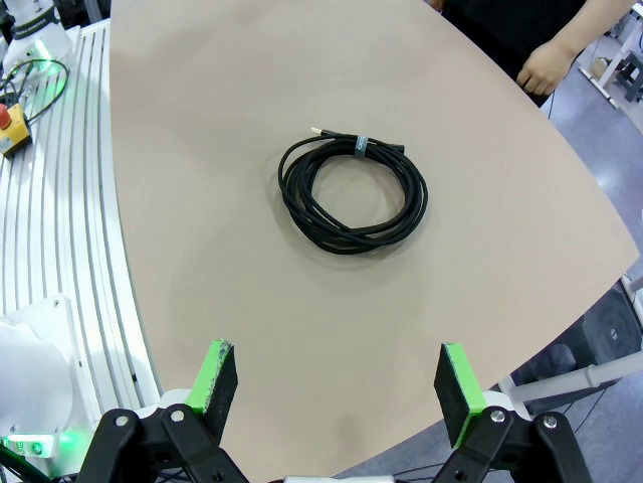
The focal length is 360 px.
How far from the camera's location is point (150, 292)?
11.68 inches

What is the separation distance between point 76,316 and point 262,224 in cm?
31.4

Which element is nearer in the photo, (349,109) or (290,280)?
(290,280)

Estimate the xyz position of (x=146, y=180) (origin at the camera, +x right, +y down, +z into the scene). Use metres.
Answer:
(-0.186, -0.072, 0.347)

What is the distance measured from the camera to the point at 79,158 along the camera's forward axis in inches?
20.78

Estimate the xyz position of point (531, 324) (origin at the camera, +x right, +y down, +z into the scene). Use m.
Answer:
(0.210, 0.075, 0.317)

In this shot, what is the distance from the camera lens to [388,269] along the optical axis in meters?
0.329

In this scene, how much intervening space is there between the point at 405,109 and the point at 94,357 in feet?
1.688

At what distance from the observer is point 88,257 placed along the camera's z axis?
1.489 feet

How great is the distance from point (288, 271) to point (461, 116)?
31.3 cm

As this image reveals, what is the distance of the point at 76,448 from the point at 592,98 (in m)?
3.399

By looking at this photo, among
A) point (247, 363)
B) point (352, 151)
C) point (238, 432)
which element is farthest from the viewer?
point (352, 151)

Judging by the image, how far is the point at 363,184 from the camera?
0.368 meters

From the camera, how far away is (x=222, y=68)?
1.432 feet

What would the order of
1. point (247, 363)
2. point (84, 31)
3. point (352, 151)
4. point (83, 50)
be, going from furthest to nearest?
1. point (84, 31)
2. point (83, 50)
3. point (352, 151)
4. point (247, 363)

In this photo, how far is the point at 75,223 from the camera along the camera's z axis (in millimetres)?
473

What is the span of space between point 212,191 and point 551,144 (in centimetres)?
46.1

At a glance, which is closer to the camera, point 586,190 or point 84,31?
point 586,190

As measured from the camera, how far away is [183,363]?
27.4 centimetres

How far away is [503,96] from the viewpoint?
0.473 m

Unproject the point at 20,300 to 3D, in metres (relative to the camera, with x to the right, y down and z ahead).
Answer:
(-0.460, 0.078, 0.410)

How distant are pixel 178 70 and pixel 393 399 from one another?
1.555 ft
